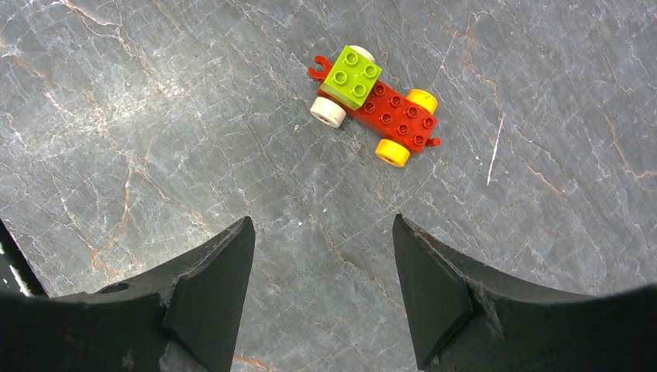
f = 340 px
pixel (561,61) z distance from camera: 324 mm.
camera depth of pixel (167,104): 258 mm.
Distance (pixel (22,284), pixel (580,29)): 532 mm.
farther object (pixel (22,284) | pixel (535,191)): Pixel (535,191).
